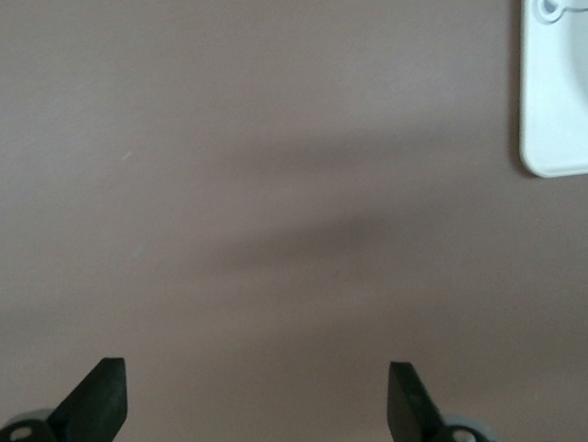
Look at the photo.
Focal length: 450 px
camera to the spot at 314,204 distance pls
430 millimetres
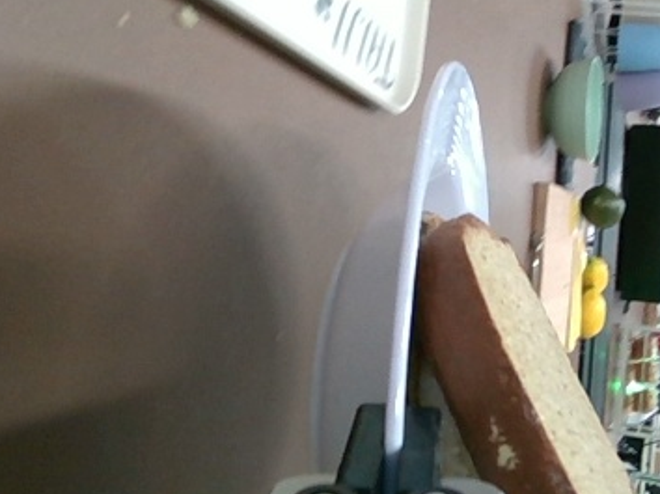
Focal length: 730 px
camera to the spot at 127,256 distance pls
254 millimetres
